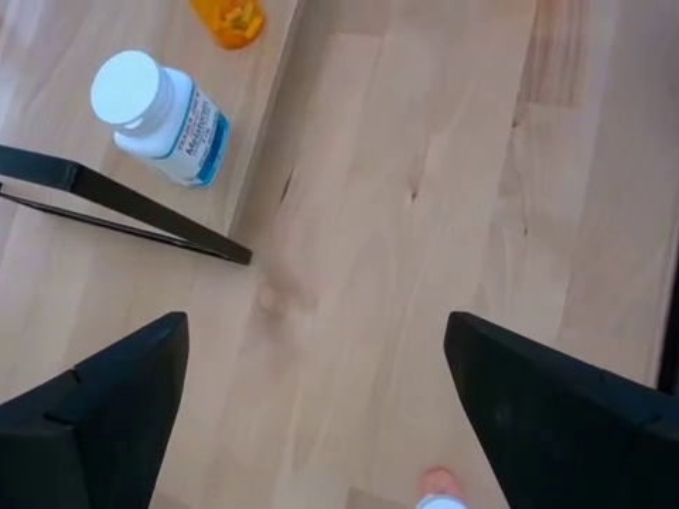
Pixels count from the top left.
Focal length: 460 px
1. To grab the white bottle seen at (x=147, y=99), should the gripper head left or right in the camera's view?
left
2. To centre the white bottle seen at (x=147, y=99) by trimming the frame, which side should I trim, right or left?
right
